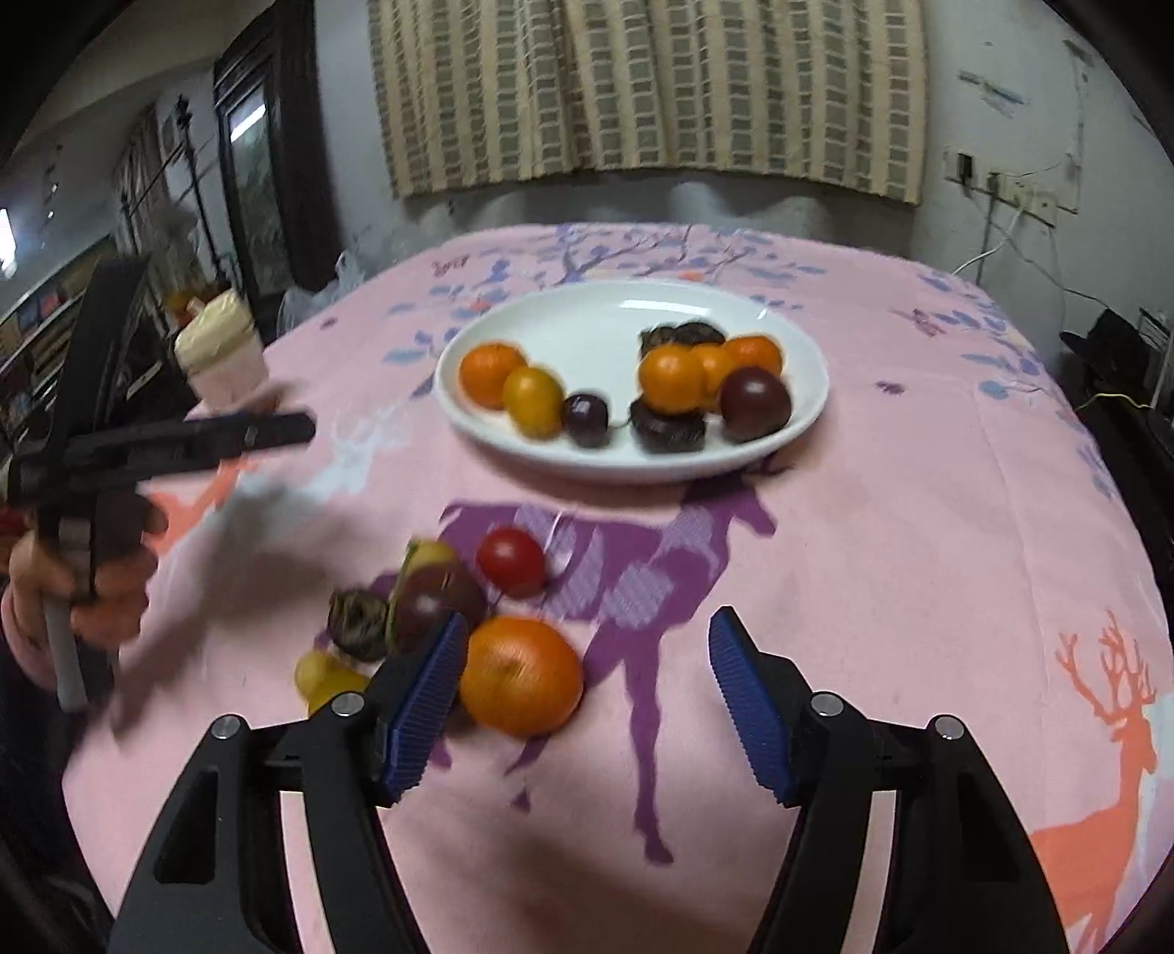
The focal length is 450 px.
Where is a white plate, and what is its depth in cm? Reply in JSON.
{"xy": [602, 323], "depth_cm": 36.1}
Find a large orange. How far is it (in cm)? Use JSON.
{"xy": [523, 685], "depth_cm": 13.3}
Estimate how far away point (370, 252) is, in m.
1.137
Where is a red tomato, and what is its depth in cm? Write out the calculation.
Pixel: (511, 561)
Opposite edges: (481, 538), (545, 585)
Size in pixels = √((545 - 481)² + (585 - 538)²) = 79 px
Real size ≈ 3.3 cm
Distance = focal length · real size / size in pixels = 450 · 3.3 / 79 = 18.8 cm
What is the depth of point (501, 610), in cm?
18.9
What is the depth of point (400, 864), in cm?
10.9
